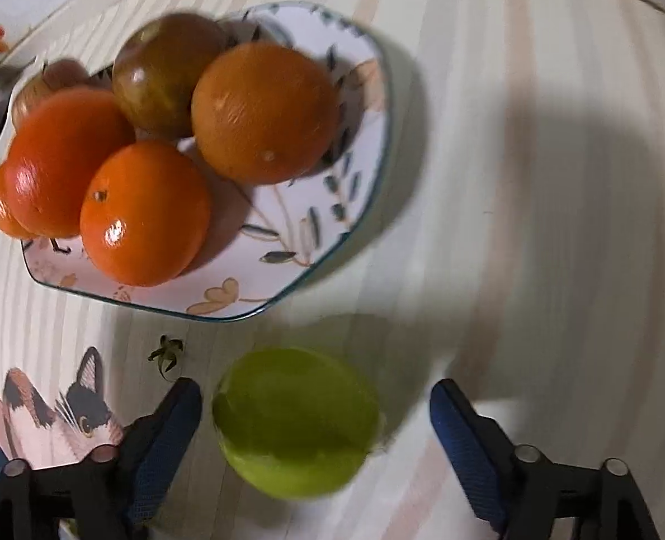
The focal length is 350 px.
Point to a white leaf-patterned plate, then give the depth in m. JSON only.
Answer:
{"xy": [344, 224], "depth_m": 0.114}

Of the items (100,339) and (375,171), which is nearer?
(375,171)

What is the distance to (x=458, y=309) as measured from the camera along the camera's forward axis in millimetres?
126

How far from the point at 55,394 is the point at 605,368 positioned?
0.347 m

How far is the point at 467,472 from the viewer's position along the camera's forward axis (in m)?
0.076

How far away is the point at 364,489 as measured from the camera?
0.127 metres

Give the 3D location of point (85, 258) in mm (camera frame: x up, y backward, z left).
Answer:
(9, -174, 152)

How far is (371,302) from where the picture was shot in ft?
0.447

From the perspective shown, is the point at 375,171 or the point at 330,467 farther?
the point at 375,171

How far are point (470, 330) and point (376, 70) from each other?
0.346ft

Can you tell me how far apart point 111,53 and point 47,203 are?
8.06 inches

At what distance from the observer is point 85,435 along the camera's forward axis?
0.179 meters

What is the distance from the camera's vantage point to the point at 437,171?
13.4 centimetres

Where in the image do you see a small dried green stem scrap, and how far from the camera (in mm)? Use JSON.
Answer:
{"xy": [166, 353], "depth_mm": 159}

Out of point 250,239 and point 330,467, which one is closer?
point 330,467

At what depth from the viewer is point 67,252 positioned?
0.180m

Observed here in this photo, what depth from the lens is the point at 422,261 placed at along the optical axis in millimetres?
132

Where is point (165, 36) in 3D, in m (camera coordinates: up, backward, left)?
(0.098, -0.106, 0.067)

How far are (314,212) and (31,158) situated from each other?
0.463ft

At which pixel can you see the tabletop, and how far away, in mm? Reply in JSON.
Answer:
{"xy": [541, 146], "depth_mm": 122}
